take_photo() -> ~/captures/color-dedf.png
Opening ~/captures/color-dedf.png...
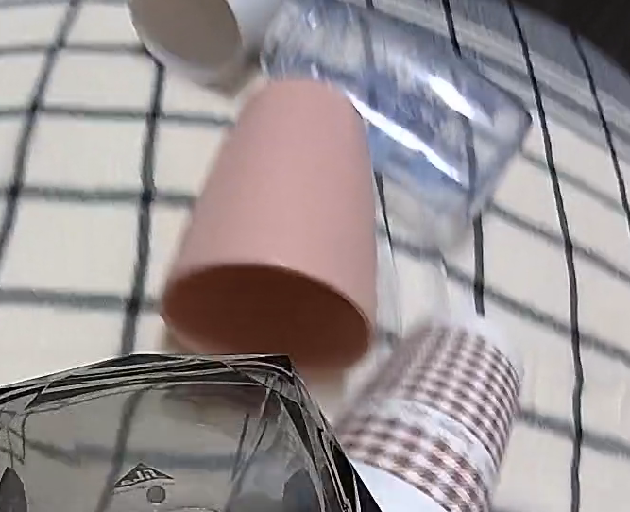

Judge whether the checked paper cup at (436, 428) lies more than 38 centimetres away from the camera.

No.

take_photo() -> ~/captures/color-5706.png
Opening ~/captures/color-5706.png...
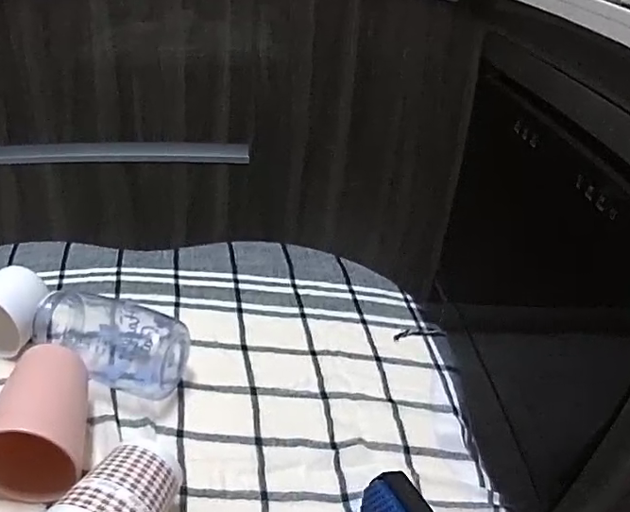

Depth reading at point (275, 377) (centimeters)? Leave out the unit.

50.2

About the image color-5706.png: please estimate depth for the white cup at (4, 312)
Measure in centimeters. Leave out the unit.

43.8

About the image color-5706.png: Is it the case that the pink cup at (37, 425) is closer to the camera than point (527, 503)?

Yes.

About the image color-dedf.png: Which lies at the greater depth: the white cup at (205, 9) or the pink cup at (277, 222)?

white cup

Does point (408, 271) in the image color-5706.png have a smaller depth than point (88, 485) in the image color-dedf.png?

No.

